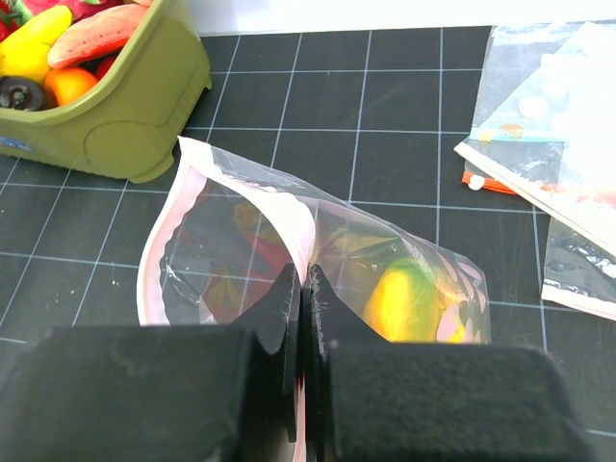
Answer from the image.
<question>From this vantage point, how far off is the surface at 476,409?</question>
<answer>3.1cm from the camera.</answer>
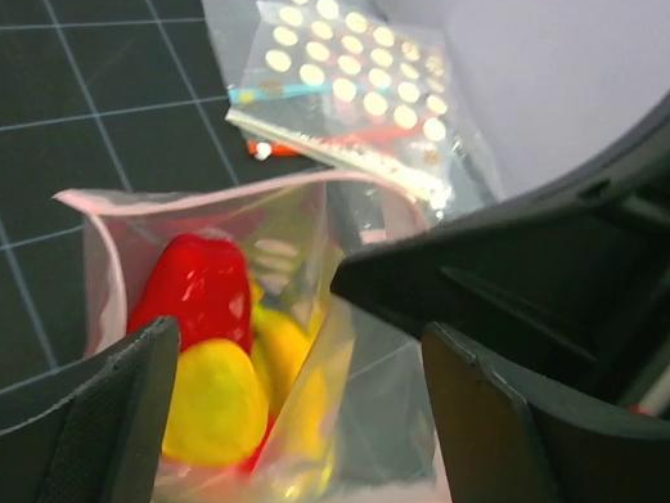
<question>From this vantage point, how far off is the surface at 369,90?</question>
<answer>61.7cm from the camera.</answer>
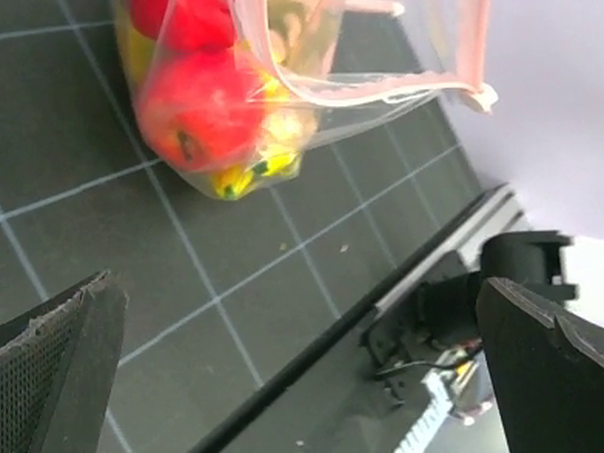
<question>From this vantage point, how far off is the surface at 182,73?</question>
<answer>33.5cm from the camera.</answer>
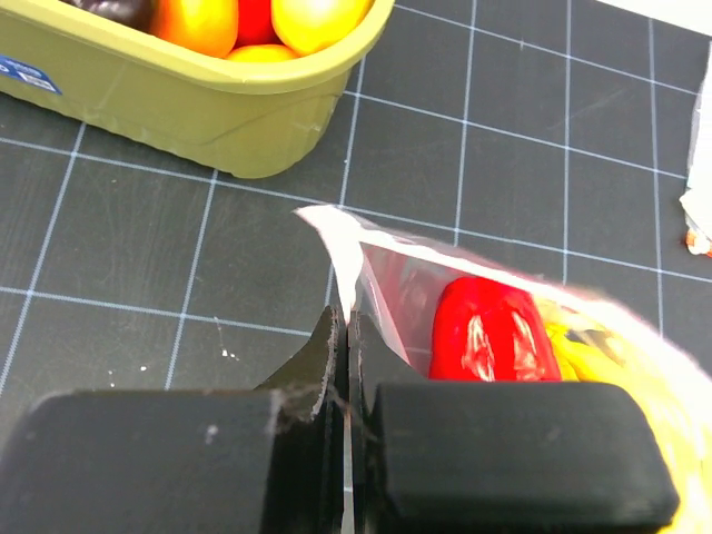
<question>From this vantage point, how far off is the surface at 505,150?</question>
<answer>41.1cm from the camera.</answer>
